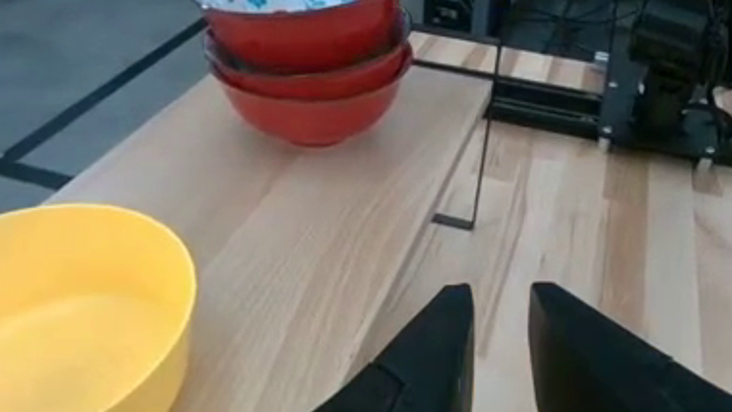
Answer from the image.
Say the depth of pixel (222, 131). Answer: 16.1 in from the camera.
I want the one farther from the camera, pixel (688, 251) or pixel (268, 122). Answer: Pixel (688, 251) is farther.
Say whether pixel (170, 95) sits closer to the lens than pixel (31, 8) does. Yes or no? Answer: Yes.
How far apart, point to point, are pixel (166, 70) and pixel (31, 8)? Answer: Estimated: 35.0 in.
pixel (166, 70) further from lens than pixel (14, 218)
Yes or no? Answer: Yes.
Next, the distance between pixel (688, 251) and pixel (170, 95). Answer: The distance is about 84.0 in.
